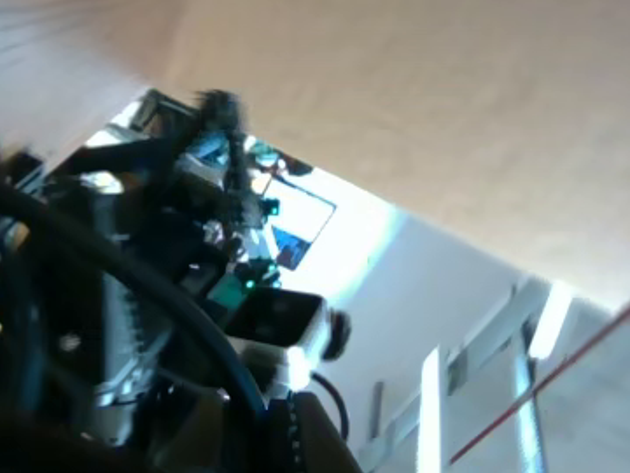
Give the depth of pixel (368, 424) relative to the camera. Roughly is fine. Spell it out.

seventeen feet

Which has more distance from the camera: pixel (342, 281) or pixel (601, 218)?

pixel (342, 281)

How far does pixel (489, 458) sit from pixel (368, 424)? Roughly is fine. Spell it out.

five feet

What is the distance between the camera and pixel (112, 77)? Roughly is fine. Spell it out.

two feet

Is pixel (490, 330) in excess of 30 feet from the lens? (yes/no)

no

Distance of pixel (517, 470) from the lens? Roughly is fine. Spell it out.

eleven feet

